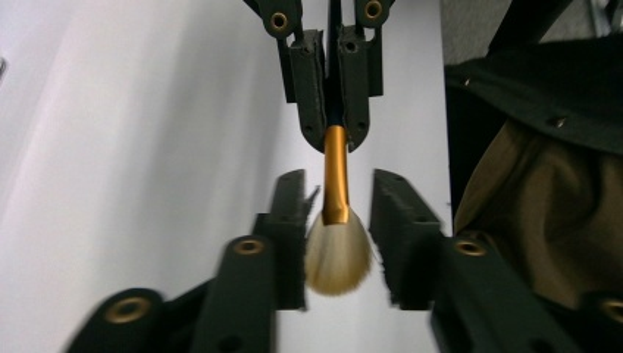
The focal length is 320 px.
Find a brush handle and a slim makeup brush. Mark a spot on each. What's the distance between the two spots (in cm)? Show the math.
Brush handle: pixel (335, 178), depth ~ 8.9 cm
Slim makeup brush: pixel (338, 253), depth ~ 8.7 cm
Difference across the image ~ 2.0 cm
Depth difference = 8.9 - 8.7 = 0.2 cm
Total distance = sqrt(difference across the image**2 + depth difference**2) = sqrt(2.0**2 + 0.2**2) = 2.0 cm
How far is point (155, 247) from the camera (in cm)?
19.7
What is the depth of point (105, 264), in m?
0.193
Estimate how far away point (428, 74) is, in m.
0.235
